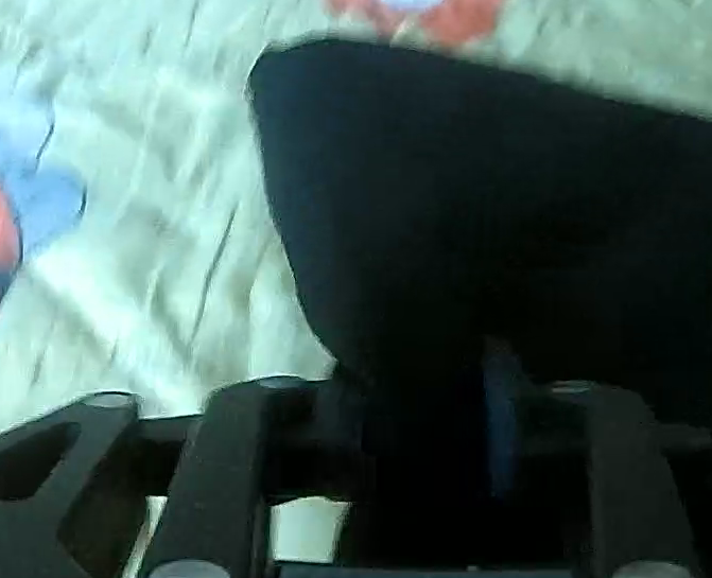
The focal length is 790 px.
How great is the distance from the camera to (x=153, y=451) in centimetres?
9.8

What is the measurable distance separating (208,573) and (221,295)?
15.2 cm

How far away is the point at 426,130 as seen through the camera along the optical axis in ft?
0.69

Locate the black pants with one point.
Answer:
(646, 229)

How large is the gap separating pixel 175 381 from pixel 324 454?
0.332 ft

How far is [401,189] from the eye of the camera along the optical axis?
201 mm

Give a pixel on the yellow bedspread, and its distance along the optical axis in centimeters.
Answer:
[62,48], 27.9 centimeters

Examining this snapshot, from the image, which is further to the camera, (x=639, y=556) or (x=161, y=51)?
(x=161, y=51)

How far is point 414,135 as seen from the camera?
8.28 inches

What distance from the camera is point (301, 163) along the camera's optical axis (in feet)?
0.70

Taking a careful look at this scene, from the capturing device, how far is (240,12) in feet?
1.00

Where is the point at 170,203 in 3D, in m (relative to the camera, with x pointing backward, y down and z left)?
(-0.234, -0.025, 0.056)

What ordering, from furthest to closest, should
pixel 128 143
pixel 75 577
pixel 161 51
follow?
pixel 161 51, pixel 128 143, pixel 75 577

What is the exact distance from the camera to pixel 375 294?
178 mm

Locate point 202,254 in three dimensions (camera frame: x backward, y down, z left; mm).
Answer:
(-224, -9, 44)

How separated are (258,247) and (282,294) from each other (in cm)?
1.8

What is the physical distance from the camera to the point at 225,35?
0.29 m

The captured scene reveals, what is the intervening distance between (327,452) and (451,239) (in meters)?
0.09

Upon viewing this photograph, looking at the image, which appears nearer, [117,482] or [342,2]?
[117,482]
